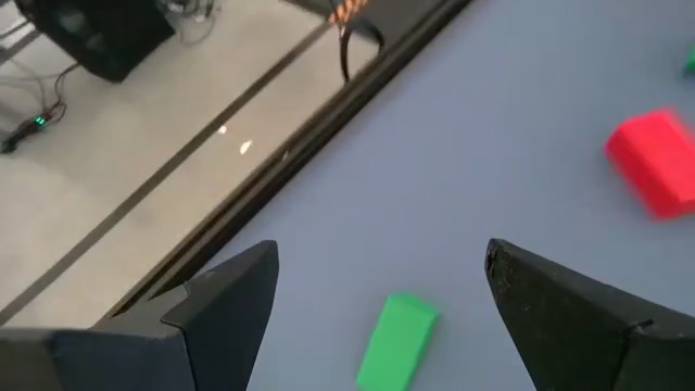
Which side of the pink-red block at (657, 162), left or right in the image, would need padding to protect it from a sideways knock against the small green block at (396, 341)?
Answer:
left
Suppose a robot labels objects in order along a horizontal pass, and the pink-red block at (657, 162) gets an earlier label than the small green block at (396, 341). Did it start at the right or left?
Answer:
right
